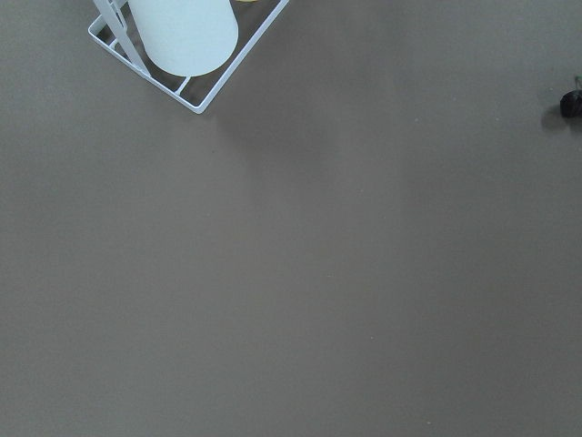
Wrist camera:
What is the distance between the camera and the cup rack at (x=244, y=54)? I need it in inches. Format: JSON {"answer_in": 17}
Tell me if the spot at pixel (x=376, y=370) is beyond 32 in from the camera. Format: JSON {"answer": false}
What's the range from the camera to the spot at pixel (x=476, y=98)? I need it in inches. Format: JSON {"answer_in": 17}
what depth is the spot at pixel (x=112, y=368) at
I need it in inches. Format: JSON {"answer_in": 15}
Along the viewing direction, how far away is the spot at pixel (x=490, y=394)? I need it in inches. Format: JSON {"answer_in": 16}
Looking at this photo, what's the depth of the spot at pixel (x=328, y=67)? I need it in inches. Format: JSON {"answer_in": 17}
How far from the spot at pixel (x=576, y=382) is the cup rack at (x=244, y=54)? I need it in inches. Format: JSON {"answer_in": 18}
